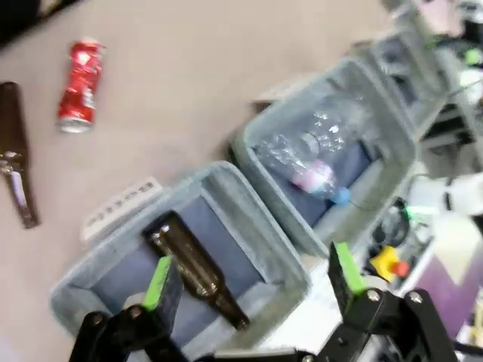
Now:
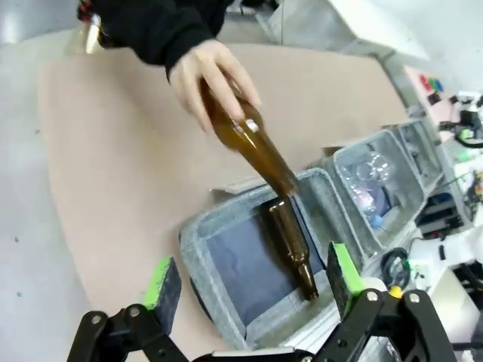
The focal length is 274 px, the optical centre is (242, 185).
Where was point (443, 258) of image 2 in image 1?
[450, 208]
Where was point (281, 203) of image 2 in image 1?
[166, 228]
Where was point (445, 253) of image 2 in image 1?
[453, 202]
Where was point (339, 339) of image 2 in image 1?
on the gripper
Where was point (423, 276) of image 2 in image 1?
[425, 225]
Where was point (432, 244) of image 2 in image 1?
[436, 188]
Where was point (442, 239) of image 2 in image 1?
[449, 182]
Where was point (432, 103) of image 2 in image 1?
[424, 2]
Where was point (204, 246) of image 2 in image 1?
[90, 294]
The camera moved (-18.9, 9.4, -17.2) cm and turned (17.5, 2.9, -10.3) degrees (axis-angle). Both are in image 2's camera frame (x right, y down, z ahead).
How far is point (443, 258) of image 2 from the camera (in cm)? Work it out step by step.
In image 1: (450, 208)
Lens distortion: too large to triangulate
Depth by eye ≈ 76.9 cm
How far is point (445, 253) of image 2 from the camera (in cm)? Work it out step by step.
In image 1: (453, 202)
Lens distortion: too large to triangulate
Depth by eye ≈ 76.3 cm
